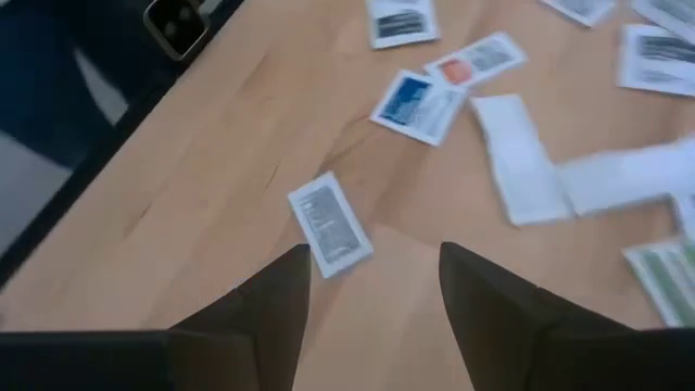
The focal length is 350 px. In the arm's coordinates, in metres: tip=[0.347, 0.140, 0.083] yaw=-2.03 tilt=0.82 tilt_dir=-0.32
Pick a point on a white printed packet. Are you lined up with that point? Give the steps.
White printed packet: at (333, 232)
Where the gripper would land if lowered straight down: (387, 304)
Offset right in the picture ≈ -0.031 m
Offset up in the picture ≈ 0.042 m
Picture right, in the arm's axes = (cos(yaw), sin(yaw)) = (cos(-2.03), sin(-2.03)) = (-0.443, -0.896)
Picture up, in the arm's axes = (-sin(yaw), cos(yaw)) = (0.896, -0.443)
Move = offset right × picture right + offset up × picture up = -0.031 × (-0.443, -0.896) + 0.042 × (0.896, -0.443) = (0.051, 0.009) m
Target = tip + move = (0.347, 0.140) + (0.051, 0.009) = (0.398, 0.149) m
Length of the move = √(0.051² + 0.009²) = 0.052 m
Lined up (within 0.02 m)? 0.052 ≥ 0.02, so no
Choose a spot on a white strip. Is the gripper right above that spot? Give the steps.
White strip: at (525, 174)
Where the gripper would land if lowered straight down: (387, 304)
Offset right in the picture ≈ 0.085 m
Offset up in the picture ≈ 0.073 m
Picture right, in the arm's axes = (cos(yaw), sin(yaw)) = (cos(-2.03), sin(-2.03)) = (-0.443, -0.896)
Picture up, in the arm's axes = (-sin(yaw), cos(yaw)) = (0.896, -0.443)
Move = offset right × picture right + offset up × picture up = 0.085 × (-0.443, -0.896) + 0.073 × (0.896, -0.443) = (0.028, -0.108) m
Target = tip + move = (0.347, 0.140) + (0.028, -0.108) = (0.375, 0.032) m
Length of the move = √(0.028² + (-0.108)²) = 0.112 m
Lined up (within 0.02 m)? 0.112 ≥ 0.02, so no
